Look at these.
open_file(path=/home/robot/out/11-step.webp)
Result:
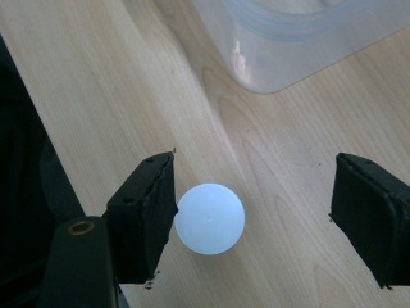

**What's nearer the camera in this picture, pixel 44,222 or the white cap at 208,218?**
The white cap at 208,218 is the nearer one.

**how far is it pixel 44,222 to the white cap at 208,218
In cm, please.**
That's roughly 22.1 centimetres.

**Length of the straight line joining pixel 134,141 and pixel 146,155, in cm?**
I get 1.5 centimetres.

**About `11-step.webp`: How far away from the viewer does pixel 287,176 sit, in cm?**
Approximately 21.0 centimetres.

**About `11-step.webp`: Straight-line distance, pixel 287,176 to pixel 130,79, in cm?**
About 14.8 centimetres.

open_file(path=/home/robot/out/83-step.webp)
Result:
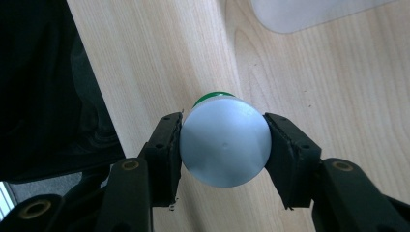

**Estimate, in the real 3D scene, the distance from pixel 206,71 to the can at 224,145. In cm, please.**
11.4 centimetres or so.

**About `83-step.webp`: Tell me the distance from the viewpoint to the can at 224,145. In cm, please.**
About 8.5 centimetres.

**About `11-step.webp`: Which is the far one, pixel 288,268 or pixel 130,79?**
pixel 130,79

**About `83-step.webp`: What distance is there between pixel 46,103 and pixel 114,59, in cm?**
Around 13.3 centimetres.

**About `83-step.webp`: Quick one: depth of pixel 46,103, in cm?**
The depth is 25.1 centimetres.

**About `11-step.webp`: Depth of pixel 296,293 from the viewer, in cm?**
Roughly 19.7 centimetres.

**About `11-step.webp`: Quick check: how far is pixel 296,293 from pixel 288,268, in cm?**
Looks like 1.8 centimetres.

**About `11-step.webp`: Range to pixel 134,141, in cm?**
It's about 22.4 centimetres away.

